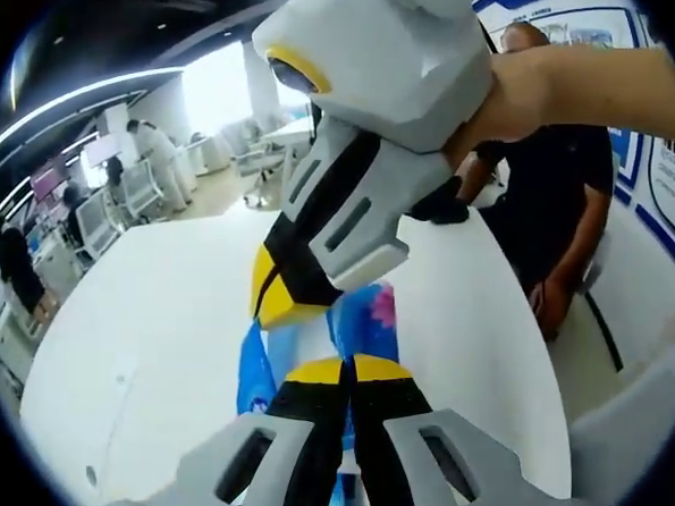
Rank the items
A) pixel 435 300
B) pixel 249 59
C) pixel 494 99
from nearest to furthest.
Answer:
pixel 494 99, pixel 435 300, pixel 249 59

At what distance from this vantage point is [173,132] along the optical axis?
3.590m

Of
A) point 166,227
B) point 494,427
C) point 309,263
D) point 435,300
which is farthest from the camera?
point 166,227

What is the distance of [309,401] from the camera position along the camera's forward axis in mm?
68

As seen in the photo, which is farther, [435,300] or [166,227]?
[166,227]

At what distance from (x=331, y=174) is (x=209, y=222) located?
575 mm

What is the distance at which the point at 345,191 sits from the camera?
4.42 inches

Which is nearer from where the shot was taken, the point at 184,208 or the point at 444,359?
the point at 444,359

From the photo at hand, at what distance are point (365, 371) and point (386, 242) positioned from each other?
0.170 feet

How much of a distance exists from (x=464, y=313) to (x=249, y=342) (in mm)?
258

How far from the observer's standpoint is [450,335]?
25.1cm

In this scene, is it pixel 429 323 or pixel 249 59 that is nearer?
pixel 429 323

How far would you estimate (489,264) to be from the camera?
32.9 centimetres

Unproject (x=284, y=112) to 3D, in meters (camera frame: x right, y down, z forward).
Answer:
(-0.850, -2.155, 3.194)

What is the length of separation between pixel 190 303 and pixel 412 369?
1.153 feet

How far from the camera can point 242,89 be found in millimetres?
3548

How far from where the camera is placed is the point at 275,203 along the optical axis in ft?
7.818

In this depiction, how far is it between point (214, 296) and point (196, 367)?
0.427 ft

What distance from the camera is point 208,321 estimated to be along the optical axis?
312 millimetres

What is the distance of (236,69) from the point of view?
10.818ft

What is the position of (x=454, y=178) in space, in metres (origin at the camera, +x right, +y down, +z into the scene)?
(0.045, -0.029, 0.082)

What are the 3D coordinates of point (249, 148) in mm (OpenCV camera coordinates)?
(-1038, -1205, 2458)

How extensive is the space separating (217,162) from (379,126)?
464.3cm
